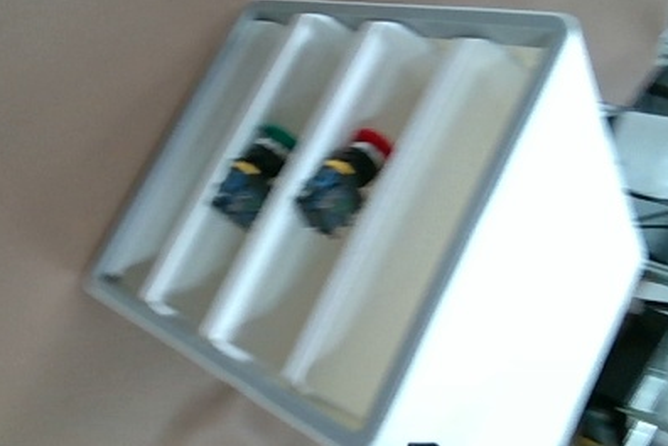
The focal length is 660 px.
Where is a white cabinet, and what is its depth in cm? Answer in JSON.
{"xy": [523, 291], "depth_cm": 42.2}
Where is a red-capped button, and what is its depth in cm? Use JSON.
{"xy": [353, 171], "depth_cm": 45.1}
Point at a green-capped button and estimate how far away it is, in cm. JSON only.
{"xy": [257, 171], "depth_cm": 48.1}
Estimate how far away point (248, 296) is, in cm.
44.7
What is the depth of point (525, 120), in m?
0.366
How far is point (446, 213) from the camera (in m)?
0.392
